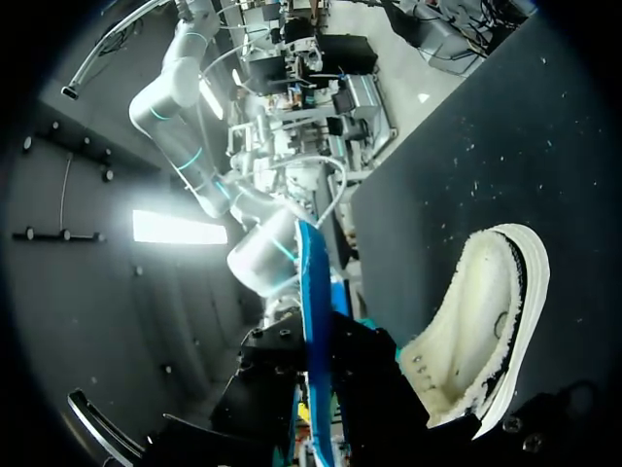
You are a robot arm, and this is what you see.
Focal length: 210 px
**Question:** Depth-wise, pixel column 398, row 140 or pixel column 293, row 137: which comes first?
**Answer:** Pixel column 398, row 140.

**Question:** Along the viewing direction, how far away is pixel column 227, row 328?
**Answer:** About 395 centimeters from the camera.

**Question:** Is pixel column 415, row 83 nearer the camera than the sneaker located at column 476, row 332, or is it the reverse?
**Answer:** The sneaker located at column 476, row 332 is the nearer one.

